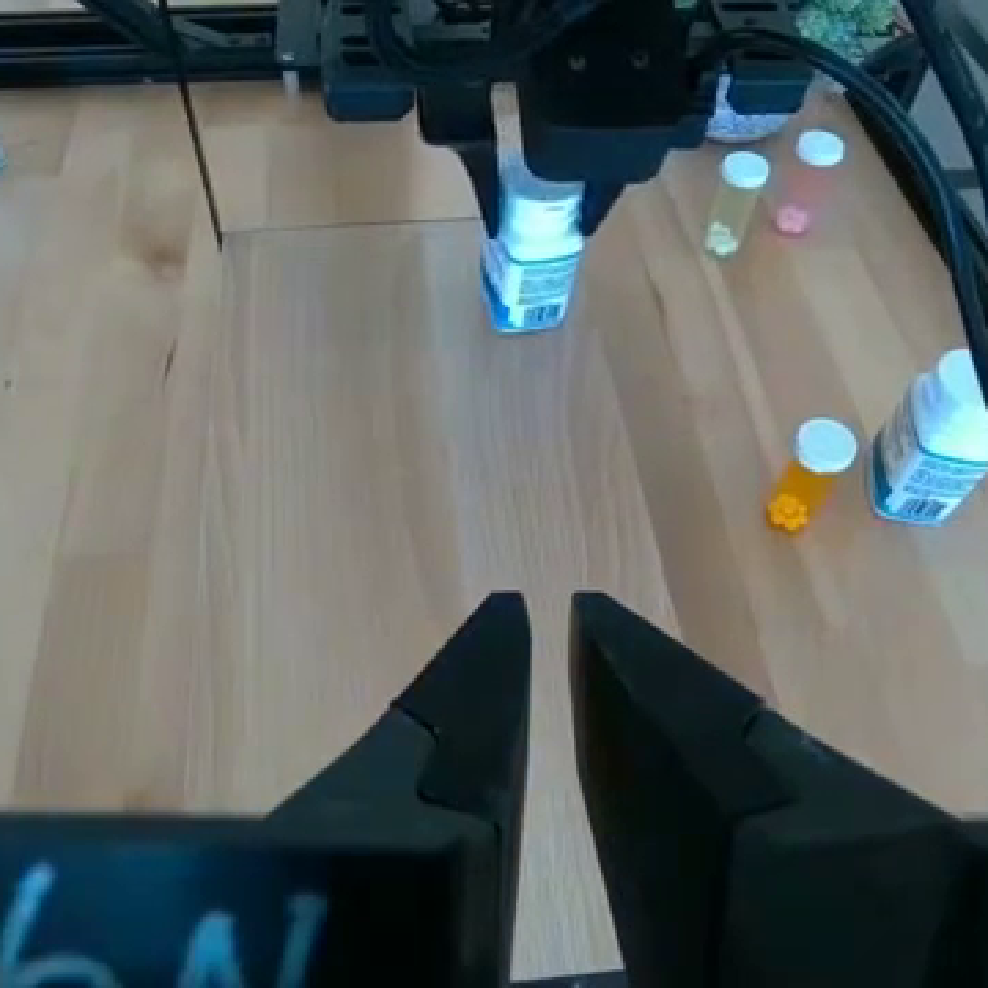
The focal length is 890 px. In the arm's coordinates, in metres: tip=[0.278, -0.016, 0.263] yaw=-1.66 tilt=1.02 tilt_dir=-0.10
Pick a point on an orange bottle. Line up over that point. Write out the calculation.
Orange bottle: pixel (808, 473)
Going straight down, the gripper lands: below the picture
Offset right in the picture ≈ 0.154 m
Offset up in the picture ≈ 0.200 m
Picture right, in the arm's axes = (cos(yaw), sin(yaw)) = (cos(-1.66), sin(-1.66)) = (-0.089, -0.996)
Picture up, in the arm's axes = (-sin(yaw), cos(yaw)) = (0.996, -0.089)
Move = offset right × picture right + offset up × picture up = 0.154 × (-0.089, -0.996) + 0.200 × (0.996, -0.089) = (0.185, -0.171) m
New position = tip + move = (0.278, -0.016) + (0.185, -0.171) = (0.463, -0.187) m
Distance to move = √(0.185² + (-0.171)²) = 0.252 m
Lined up before moving (within 0.02 m)? 0.252 ≥ 0.02, so no
